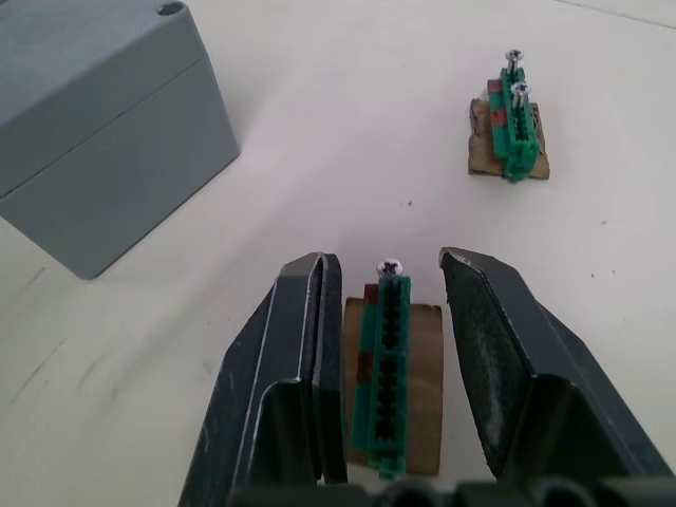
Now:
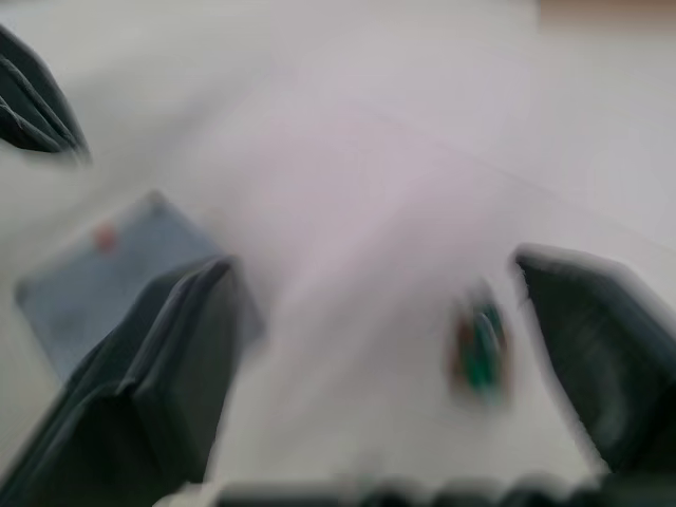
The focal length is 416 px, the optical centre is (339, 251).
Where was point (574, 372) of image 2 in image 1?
on the gripper
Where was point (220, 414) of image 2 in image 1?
on the gripper
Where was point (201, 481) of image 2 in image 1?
on the gripper
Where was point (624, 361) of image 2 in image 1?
on the gripper
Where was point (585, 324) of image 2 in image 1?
on the gripper
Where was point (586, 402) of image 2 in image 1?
on the gripper
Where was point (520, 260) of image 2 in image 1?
on the gripper
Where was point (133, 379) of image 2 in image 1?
on the gripper
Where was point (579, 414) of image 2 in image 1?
on the gripper
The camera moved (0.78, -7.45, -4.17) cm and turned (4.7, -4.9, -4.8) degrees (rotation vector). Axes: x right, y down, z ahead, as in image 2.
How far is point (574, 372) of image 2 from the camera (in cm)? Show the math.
In image 1: it moves with the camera, so can't triangulate
Estimated depth ≈ 7.6 cm
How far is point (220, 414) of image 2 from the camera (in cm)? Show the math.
In image 1: it moves with the camera, so can't triangulate
Estimated depth ≈ 7.6 cm
